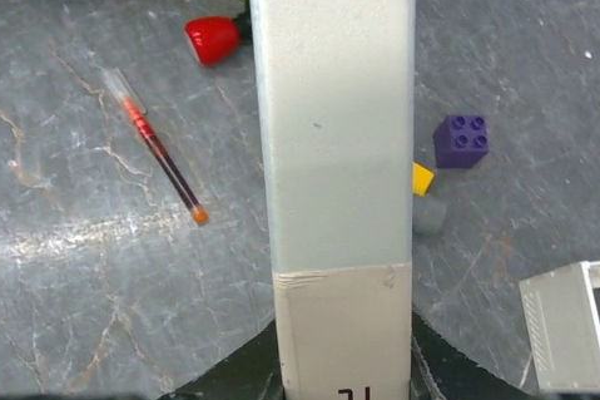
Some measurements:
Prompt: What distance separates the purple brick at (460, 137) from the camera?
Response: 42.7 centimetres

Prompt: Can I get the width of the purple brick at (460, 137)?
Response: 4.5 centimetres

